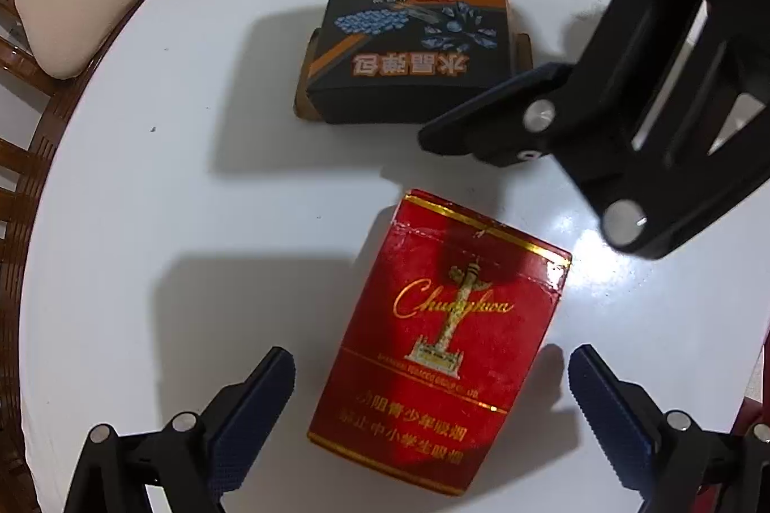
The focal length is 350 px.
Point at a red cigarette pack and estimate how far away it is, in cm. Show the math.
Position in the image: (457, 304)
Edges: (354, 311), (523, 381)
Size in pixels = sqrt((523 - 354)^2 + (381 - 311)^2) = 183 px
True size ≈ 5.3 cm
Distance = focal length * true size / size in pixels = 350 * 5.3 / 183 = 10.1 cm
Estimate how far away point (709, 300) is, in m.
0.118
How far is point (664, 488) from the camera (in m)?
0.043
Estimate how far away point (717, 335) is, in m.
0.116
